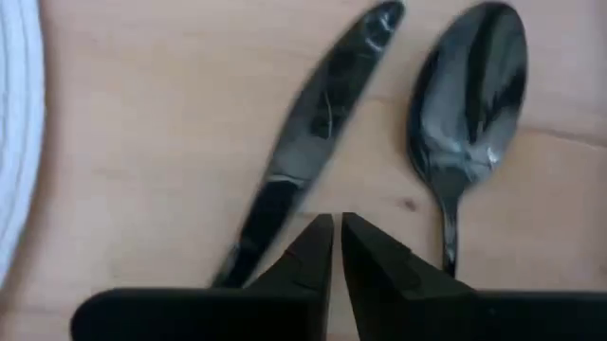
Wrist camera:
### Checking: how far is the spot at <562, 93> from my camera right now?
(1) 14.3 cm (2) 29.7 cm
1

### Along the viewing direction, how far away is the spot at <430, 28>?
(1) 13.6 cm (2) 58.4 cm (3) 22.2 cm (4) 36.0 cm
1

### i need the depth for the spot at <453, 68>
(1) 11.4 cm (2) 5.4 cm (3) 1.2 cm (4) 2.5 cm
1

### How much distance separates the camera from the spot at <160, 151>?
(1) 4.5 cm (2) 7.1 cm (3) 11.3 cm
3

### i need the depth for the spot at <298, 227>
(1) 5.8 cm (2) 11.5 cm
2

